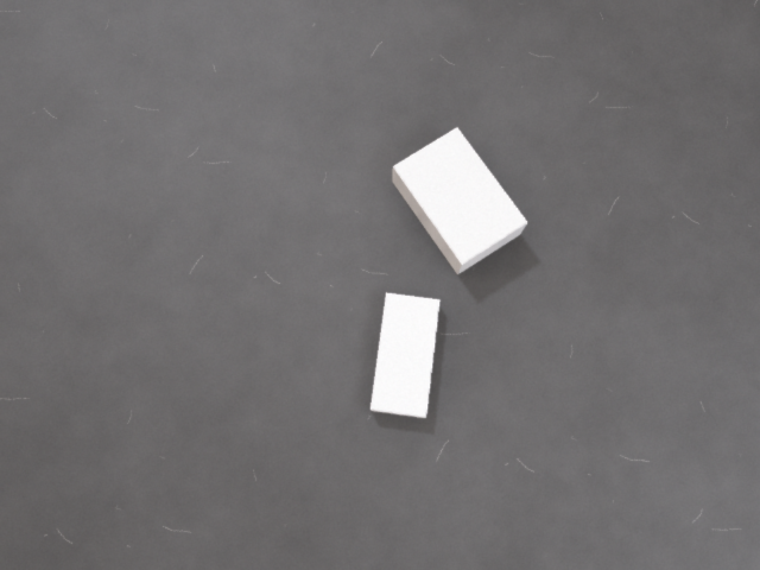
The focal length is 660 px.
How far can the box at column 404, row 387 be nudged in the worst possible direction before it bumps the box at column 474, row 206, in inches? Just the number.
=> 0.8
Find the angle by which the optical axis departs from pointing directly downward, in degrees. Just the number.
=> 14
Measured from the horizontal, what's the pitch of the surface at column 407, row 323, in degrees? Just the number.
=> 0
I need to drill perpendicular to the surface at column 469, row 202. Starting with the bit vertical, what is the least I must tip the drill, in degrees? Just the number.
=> 0
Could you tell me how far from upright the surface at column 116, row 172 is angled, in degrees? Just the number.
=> 90
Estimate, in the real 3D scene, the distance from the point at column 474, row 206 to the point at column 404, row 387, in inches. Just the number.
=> 4.3
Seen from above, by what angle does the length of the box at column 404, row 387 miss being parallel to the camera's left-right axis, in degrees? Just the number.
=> 82
